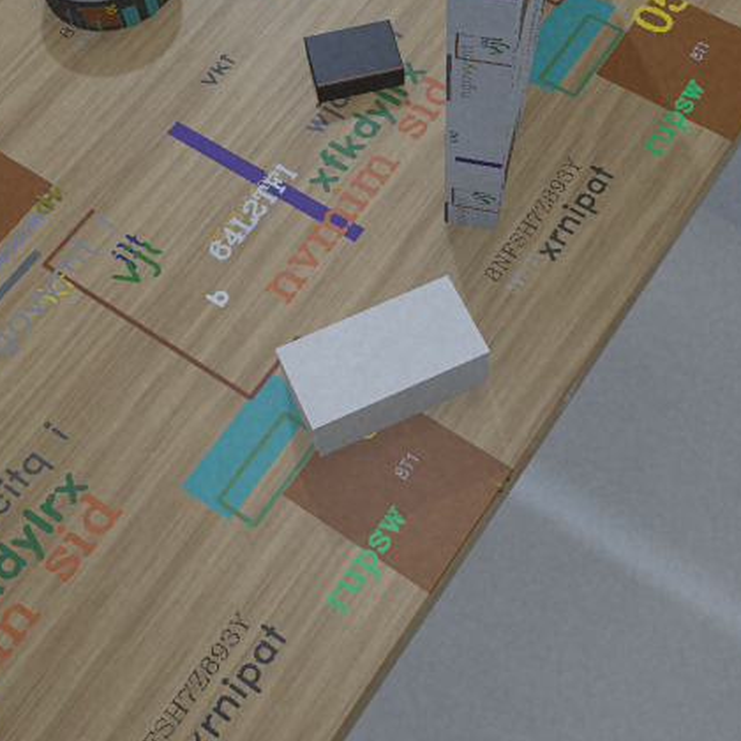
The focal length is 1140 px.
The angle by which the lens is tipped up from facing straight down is 24 deg.
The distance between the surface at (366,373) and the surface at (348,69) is 8 inches.
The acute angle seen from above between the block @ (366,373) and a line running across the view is 24 deg.
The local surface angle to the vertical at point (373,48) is 90 deg.
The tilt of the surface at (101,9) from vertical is 1 deg.
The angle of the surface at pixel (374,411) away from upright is 1 deg.
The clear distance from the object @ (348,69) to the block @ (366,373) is 6 inches.
